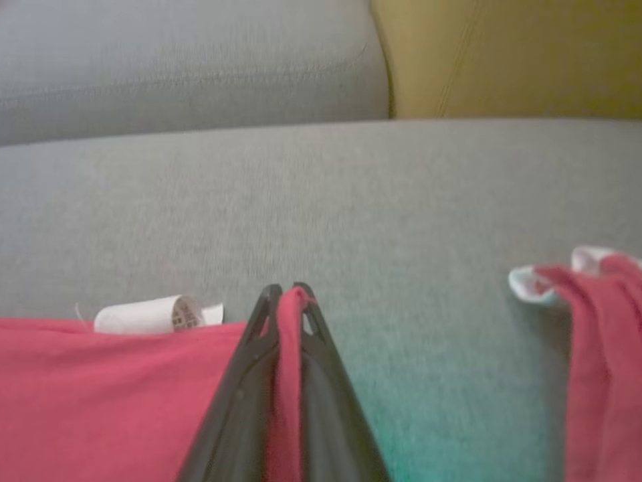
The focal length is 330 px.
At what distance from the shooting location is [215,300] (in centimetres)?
13.8

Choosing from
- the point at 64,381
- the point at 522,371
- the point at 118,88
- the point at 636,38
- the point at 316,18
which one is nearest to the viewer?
the point at 64,381

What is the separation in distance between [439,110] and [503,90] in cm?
5.8

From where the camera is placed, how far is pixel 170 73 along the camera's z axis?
1.125 feet

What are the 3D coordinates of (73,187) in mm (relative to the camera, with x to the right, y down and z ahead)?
(-153, -34, 190)

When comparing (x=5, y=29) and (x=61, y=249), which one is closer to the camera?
(x=61, y=249)

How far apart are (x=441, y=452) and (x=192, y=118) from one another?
0.369 meters

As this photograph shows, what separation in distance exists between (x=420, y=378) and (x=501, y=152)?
0.162 m

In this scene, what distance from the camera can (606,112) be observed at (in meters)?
0.335

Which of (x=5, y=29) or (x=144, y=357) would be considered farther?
(x=5, y=29)

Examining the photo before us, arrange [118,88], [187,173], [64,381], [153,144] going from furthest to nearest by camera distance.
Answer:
[118,88], [153,144], [187,173], [64,381]

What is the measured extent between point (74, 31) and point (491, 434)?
523 mm

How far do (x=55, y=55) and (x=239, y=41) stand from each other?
8.27 inches

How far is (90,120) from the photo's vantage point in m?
0.347

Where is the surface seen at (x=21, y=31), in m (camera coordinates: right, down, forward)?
(-0.365, -0.260, 0.368)

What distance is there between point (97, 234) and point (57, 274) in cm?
2.8

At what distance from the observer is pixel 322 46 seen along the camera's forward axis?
1.216 ft

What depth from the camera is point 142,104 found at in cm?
34.6

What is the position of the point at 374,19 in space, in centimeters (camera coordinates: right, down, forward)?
(6.7, -28.6, 45.5)

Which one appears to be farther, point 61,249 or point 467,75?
point 467,75

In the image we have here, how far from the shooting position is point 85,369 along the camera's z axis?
0.111 m

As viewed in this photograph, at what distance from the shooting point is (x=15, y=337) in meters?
0.118

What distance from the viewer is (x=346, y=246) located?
16.1cm
